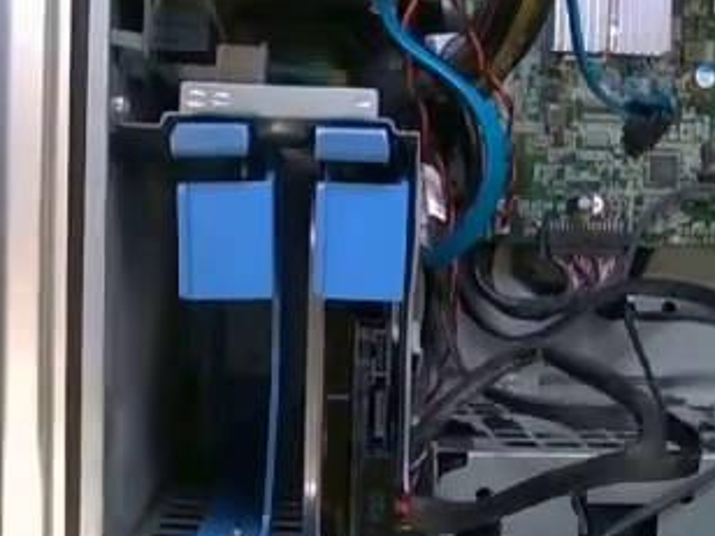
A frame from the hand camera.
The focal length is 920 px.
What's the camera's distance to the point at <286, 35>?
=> Around 33.5 cm.
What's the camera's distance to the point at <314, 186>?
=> Around 21.3 cm.
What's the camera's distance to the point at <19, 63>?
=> Around 35.4 cm.
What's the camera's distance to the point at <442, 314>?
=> Around 33.8 cm.
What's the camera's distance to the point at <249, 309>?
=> Around 34.9 cm.
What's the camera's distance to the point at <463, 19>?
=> Around 30.8 cm.
